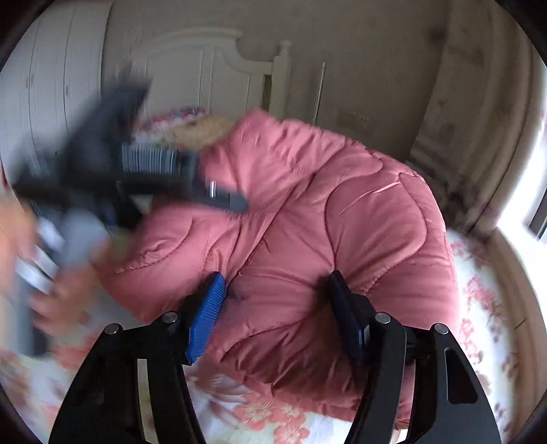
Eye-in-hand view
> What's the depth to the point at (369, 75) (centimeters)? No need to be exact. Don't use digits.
Sixty-eight centimetres.
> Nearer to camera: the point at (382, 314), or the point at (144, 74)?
The point at (382, 314).
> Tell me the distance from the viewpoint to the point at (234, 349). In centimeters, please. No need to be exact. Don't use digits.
Nine centimetres.
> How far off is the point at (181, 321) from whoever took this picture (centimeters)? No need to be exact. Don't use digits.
Seven centimetres.
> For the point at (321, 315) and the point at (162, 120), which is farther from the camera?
The point at (162, 120).
